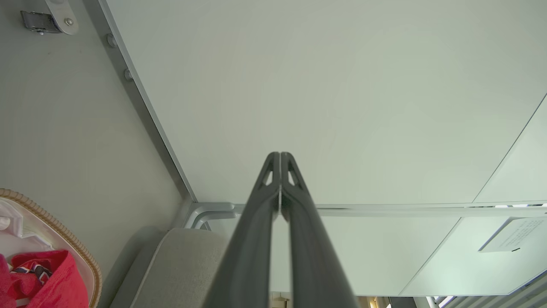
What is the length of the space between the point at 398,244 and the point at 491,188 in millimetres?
445

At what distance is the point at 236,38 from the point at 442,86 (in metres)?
0.528

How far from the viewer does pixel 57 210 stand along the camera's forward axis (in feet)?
1.371

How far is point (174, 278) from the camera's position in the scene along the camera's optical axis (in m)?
0.530

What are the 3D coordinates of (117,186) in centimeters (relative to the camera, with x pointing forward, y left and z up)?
(57.9, 44.6, -11.1)

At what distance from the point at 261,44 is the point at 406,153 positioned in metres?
0.546

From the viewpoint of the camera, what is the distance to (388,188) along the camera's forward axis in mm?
759

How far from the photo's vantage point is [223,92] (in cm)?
57.8

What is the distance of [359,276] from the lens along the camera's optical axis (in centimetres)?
120.4

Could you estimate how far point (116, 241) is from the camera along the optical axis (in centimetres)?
56.3

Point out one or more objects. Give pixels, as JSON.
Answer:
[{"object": "clothing", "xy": [47, 278]}]

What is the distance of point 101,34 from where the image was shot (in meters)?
0.531

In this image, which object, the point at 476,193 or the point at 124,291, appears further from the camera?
the point at 476,193

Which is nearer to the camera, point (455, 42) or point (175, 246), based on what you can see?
point (455, 42)

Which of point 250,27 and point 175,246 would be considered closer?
point 250,27

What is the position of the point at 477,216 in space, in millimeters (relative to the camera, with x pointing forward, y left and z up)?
(815, -831, -284)

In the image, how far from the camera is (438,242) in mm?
945

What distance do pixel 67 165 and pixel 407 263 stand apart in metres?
1.452
